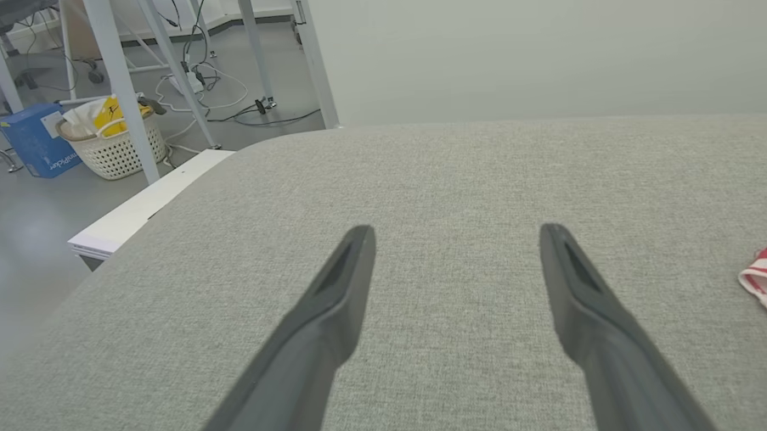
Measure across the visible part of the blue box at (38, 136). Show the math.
Physical size ≈ 23.1 cm
Endpoints: (26, 108), (55, 176)
Apparent size = sqrt((55 - 26)^2 + (176 - 108)^2) = 74 px
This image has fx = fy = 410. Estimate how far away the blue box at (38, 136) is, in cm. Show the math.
Distance from the camera = focal length * physical size / apparent size = 410 * 23.1 / 74 = 128.0 cm
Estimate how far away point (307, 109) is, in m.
1.573
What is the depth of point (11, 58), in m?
2.160
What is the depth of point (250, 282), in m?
0.275
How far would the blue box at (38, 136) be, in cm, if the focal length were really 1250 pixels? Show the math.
Distance from the camera = focal length * physical size / apparent size = 1250 * 23.1 / 74 = 390.2 cm
